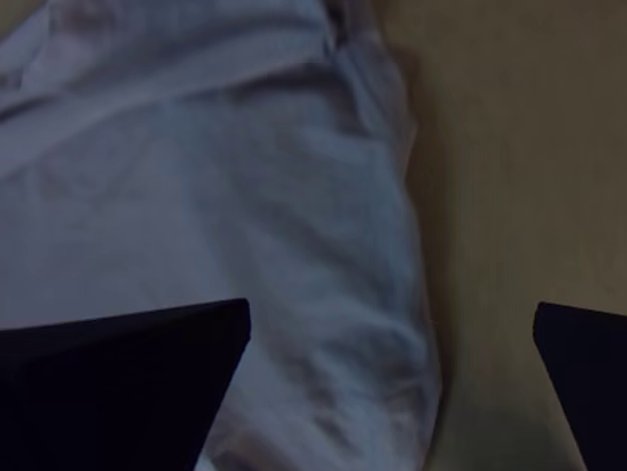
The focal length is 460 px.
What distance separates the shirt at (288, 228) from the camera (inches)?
10.3 in.
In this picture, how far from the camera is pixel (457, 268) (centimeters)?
25.0 cm.
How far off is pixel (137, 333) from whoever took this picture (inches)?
2.8 in.
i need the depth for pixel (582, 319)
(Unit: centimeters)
7.9 cm.
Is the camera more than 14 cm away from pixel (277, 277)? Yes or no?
Yes.
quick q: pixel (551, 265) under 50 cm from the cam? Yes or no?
Yes.
